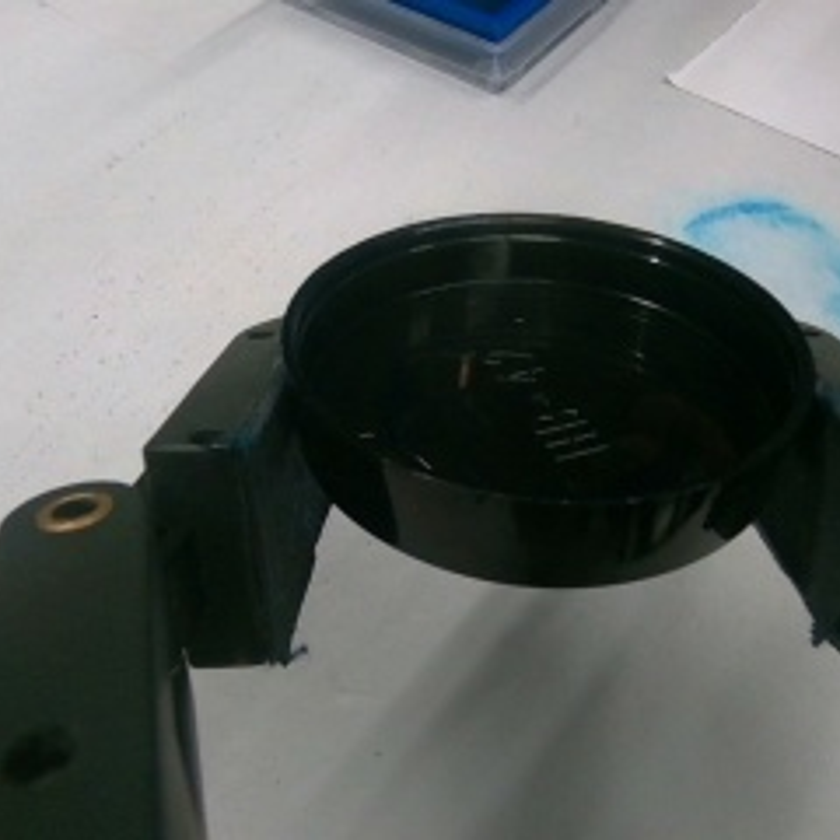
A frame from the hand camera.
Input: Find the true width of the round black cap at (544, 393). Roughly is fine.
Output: 6 centimetres
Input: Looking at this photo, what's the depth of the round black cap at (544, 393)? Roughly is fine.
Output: 10 centimetres
